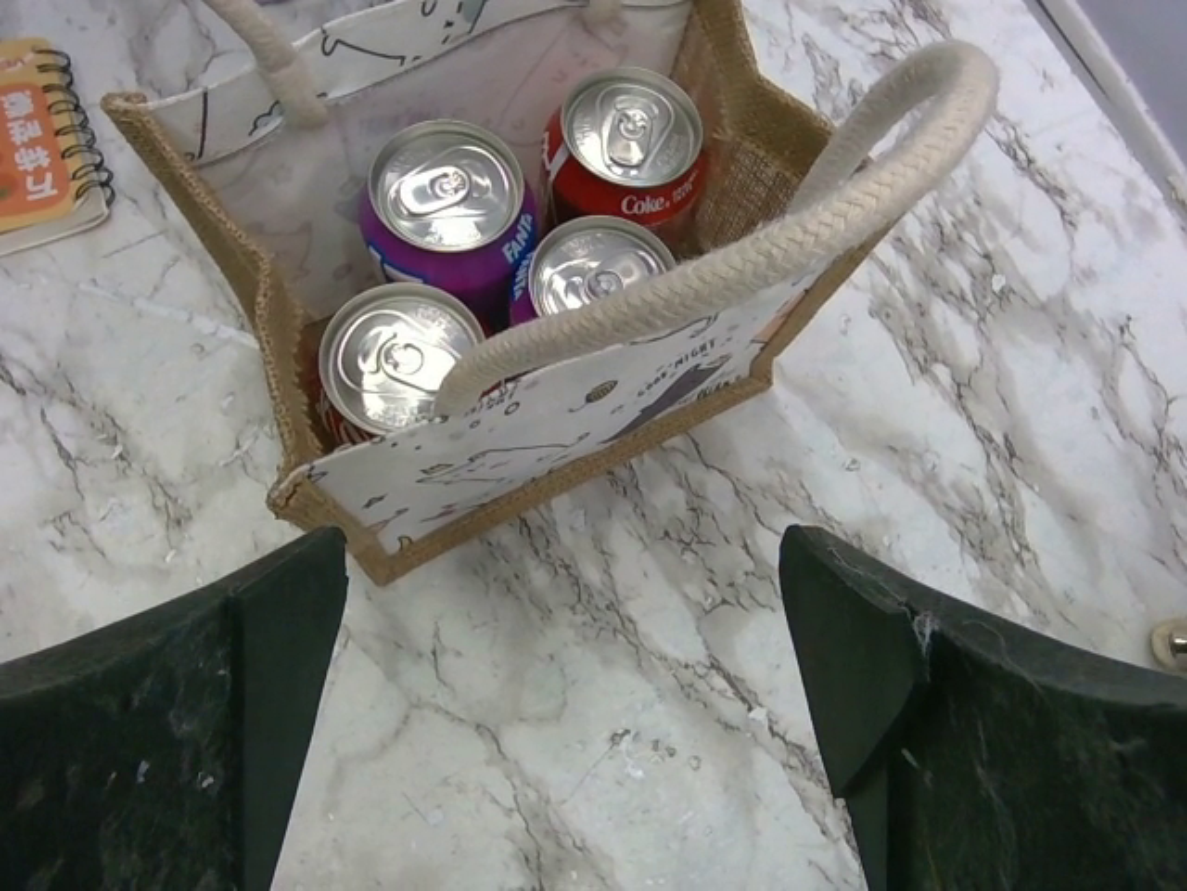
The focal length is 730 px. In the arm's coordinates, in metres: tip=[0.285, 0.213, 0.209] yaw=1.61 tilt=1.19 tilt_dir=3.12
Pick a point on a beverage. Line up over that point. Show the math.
Beverage: at (590, 258)
Going straight down, the gripper lands at: (515, 616)
Gap right in the picture ≈ 0.018 m
Gap up in the picture ≈ 0.114 m
Picture right, in the arm's axes = (cos(yaw), sin(yaw)) = (cos(1.61), sin(1.61)) = (-0.039, 0.999)
Picture up, in the arm's axes = (-sin(yaw), cos(yaw)) = (-0.999, -0.039)
Move = gap right · picture right + gap up · picture up = 0.018 · (-0.039, 0.999) + 0.114 · (-0.999, -0.039) = (-0.115, 0.014) m
Target = tip + move = (0.285, 0.213) + (-0.115, 0.014) = (0.170, 0.227) m
Length of the move = √((-0.115)² + 0.014²) = 0.116 m
Already lined up (within 0.02 m)? 0.116 ≥ 0.02, so no
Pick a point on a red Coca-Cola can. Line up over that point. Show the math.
Red Coca-Cola can: at (624, 140)
Going straight down, the gripper lands at: (515, 616)
Gap right in the picture ≈ 0.031 m
Gap up in the picture ≈ 0.163 m
Picture right, in the arm's axes = (cos(yaw), sin(yaw)) = (cos(1.61), sin(1.61)) = (-0.039, 0.999)
Picture up, in the arm's axes = (-sin(yaw), cos(yaw)) = (-0.999, -0.039)
Move = gap right · picture right + gap up · picture up = 0.031 · (-0.039, 0.999) + 0.163 · (-0.999, -0.039) = (-0.164, 0.025) m
Target = tip + move = (0.285, 0.213) + (-0.164, 0.025) = (0.121, 0.238) m
Length of the move = √((-0.164)² + 0.025²) = 0.166 m
Already lined up (within 0.02 m)? 0.166 ≥ 0.02, so no
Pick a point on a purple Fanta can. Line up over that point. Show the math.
Purple Fanta can: at (447, 214)
Going straight down, the gripper lands at: (515, 616)
Gap right in the picture ≈ -0.031 m
Gap up in the picture ≈ 0.127 m
Picture right, in the arm's axes = (cos(yaw), sin(yaw)) = (cos(1.61), sin(1.61)) = (-0.039, 0.999)
Picture up, in the arm's axes = (-sin(yaw), cos(yaw)) = (-0.999, -0.039)
Move = gap right · picture right + gap up · picture up = -0.031 · (-0.039, 0.999) + 0.127 · (-0.999, -0.039) = (-0.126, -0.036) m
Target = tip + move = (0.285, 0.213) + (-0.126, -0.036) = (0.159, 0.177) m
Length of the move = √((-0.126)² + (-0.036)²) = 0.131 m
Already lined up (within 0.02 m)? 0.131 ≥ 0.02, so no
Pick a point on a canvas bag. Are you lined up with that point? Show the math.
Canvas bag: at (627, 370)
Going straight down, the gripper lands at: (515, 616)
Gap right in the picture ≈ 0.026 m
Gap up in the picture ≈ 0.063 m
Picture right, in the arm's axes = (cos(yaw), sin(yaw)) = (cos(1.61), sin(1.61)) = (-0.039, 0.999)
Picture up, in the arm's axes = (-sin(yaw), cos(yaw)) = (-0.999, -0.039)
Move = gap right · picture right + gap up · picture up = 0.026 · (-0.039, 0.999) + 0.063 · (-0.999, -0.039) = (-0.064, 0.024) m
Target = tip + move = (0.285, 0.213) + (-0.064, 0.024) = (0.221, 0.237) m
Length of the move = √((-0.064)² + 0.024²) = 0.068 m
Lined up (within 0.02 m)? 0.068 ≥ 0.02, so no
